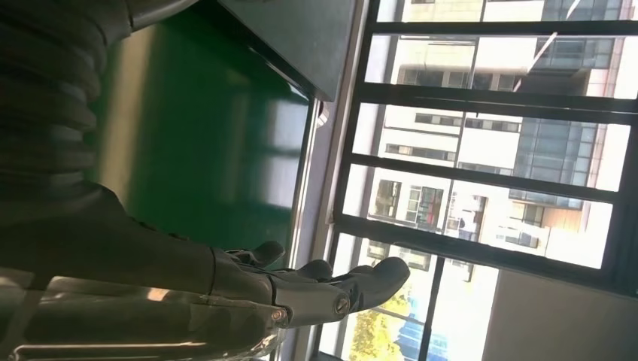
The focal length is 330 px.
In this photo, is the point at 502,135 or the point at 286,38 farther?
the point at 502,135

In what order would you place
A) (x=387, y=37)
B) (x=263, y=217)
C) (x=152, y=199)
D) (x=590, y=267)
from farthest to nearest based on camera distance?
1. (x=387, y=37)
2. (x=590, y=267)
3. (x=263, y=217)
4. (x=152, y=199)

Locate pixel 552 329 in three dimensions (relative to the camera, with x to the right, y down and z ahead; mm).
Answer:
(1564, 968, 2135)

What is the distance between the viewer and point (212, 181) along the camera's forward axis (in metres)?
0.543

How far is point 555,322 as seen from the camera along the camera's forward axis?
84.07 inches

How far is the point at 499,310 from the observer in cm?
228.4

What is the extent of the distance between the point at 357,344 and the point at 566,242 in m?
1.763

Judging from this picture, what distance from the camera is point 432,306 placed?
251.5cm

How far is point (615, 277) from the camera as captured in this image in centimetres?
205.9

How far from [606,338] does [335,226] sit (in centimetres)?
195.5

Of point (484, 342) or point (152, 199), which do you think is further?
point (484, 342)

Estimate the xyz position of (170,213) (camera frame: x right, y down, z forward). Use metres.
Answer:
(-0.214, 0.043, 0.468)

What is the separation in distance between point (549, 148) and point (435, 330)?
1.593 m

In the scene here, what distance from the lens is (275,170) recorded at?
0.730m

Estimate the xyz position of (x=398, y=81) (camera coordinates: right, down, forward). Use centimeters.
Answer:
(70.5, -90.2, 282.8)

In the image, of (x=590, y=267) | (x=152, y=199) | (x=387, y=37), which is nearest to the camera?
(x=152, y=199)

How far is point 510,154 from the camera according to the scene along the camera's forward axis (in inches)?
94.64

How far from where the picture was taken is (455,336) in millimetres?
2431

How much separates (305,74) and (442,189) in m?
2.204

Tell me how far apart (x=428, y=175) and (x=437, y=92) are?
688 mm

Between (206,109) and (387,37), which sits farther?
(387,37)

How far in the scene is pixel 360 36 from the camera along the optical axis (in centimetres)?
277.1

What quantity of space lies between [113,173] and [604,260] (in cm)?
276.8
